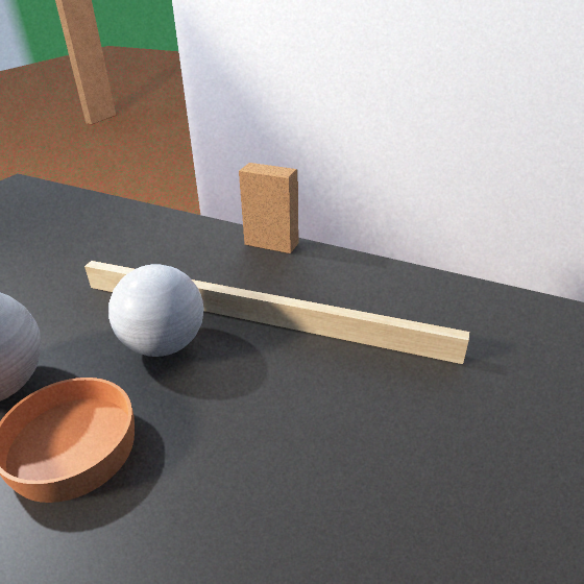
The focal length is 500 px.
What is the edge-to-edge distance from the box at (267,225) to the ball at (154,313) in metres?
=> 0.109 m
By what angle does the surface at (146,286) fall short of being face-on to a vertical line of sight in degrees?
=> 23 degrees
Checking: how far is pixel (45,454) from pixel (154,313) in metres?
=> 0.091 m
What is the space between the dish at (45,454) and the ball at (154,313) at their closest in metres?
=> 0.026 m
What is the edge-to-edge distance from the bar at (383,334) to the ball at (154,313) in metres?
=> 0.014 m
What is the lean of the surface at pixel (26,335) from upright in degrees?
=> 14 degrees
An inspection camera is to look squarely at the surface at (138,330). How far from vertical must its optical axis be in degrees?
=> 77 degrees
